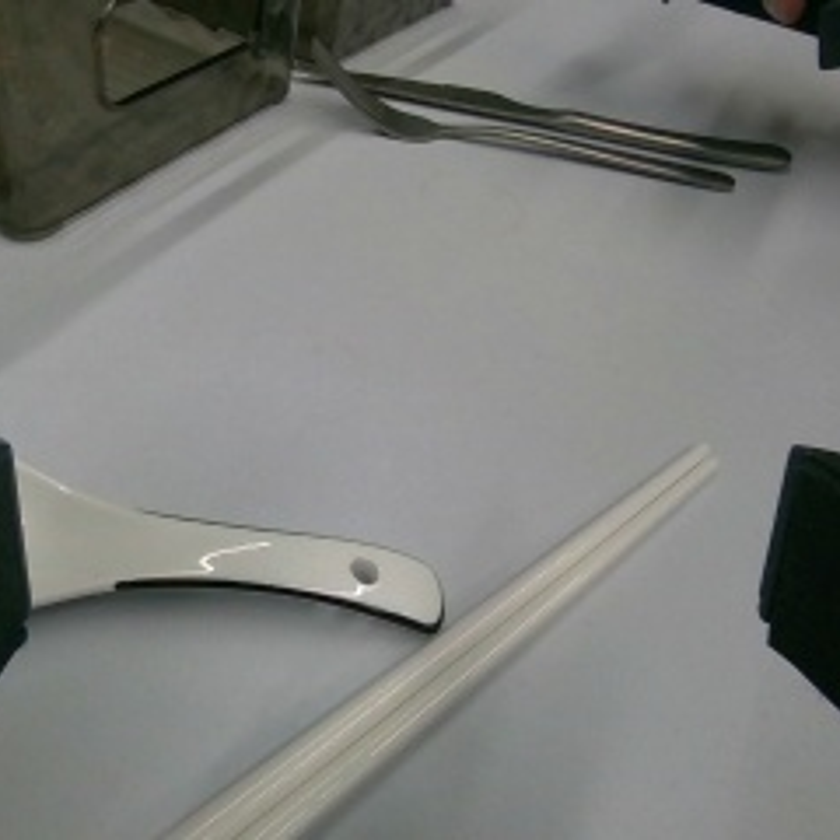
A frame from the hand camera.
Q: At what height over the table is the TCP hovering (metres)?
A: approximately 0.065 meters
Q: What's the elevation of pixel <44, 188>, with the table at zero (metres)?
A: approximately 0.018 meters
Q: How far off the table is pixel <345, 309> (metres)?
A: approximately 0.000 meters
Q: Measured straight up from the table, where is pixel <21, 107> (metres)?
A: approximately 0.044 meters
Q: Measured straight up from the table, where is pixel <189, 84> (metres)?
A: approximately 0.028 meters
